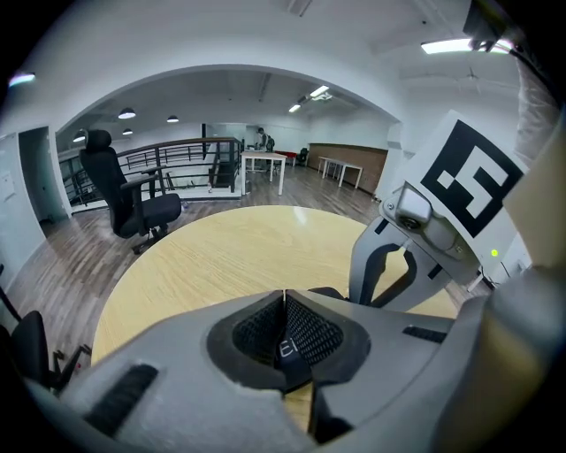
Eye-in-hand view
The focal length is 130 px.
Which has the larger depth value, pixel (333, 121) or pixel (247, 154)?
Pixel (333, 121)
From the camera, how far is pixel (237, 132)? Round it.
Roughly 14 ft
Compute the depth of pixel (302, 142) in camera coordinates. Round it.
Roughly 17 ft
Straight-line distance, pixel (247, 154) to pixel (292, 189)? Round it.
Roughly 4 ft
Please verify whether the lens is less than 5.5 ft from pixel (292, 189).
No
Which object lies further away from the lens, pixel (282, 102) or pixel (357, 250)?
Pixel (282, 102)
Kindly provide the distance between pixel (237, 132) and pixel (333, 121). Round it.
Roughly 12 ft
